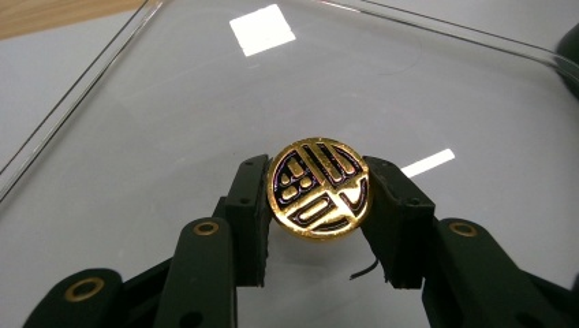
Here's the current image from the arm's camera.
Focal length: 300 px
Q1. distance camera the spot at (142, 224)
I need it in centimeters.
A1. 12.9

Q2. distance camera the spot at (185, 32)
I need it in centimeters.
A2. 17.3

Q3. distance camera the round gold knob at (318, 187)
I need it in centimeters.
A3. 8.6

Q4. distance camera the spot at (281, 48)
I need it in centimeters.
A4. 17.1

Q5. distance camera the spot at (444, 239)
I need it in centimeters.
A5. 6.5

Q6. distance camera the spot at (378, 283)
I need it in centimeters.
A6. 12.3

